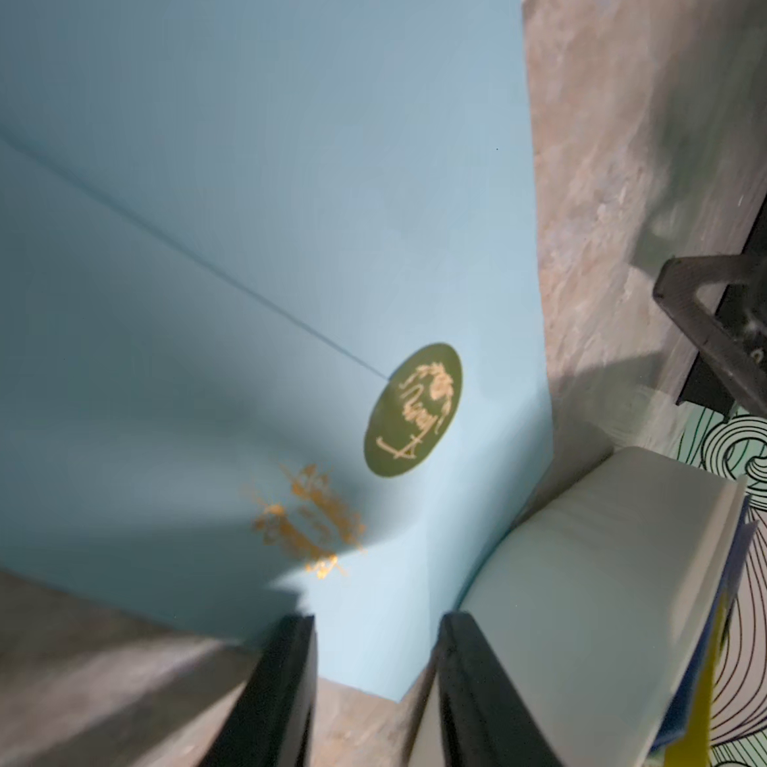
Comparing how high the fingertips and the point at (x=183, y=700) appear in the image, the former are higher.
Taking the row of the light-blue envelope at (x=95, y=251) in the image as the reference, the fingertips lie below it.
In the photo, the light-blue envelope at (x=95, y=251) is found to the left of the gripper.
